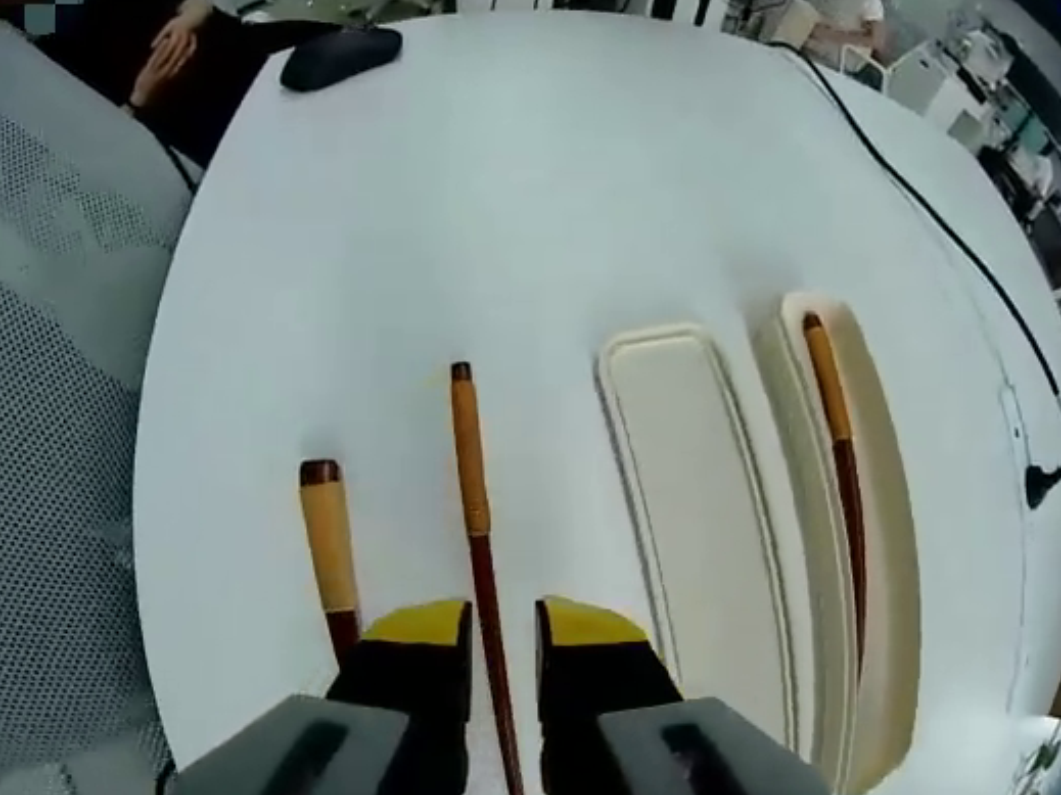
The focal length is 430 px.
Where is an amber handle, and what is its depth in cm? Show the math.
Pixel: (460, 375)
Edges: (458, 362), (478, 535)
Size in the image = sqrt((478 - 458)**2 + (535 - 362)**2) = 174 px
Physical size ~ 6.3 cm
Distance from the camera = focal length * physical size / size in the image = 430 * 6.3 / 174 = 15.6 cm
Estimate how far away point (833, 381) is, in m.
0.15
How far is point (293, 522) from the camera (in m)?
0.15
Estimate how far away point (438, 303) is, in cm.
17.4
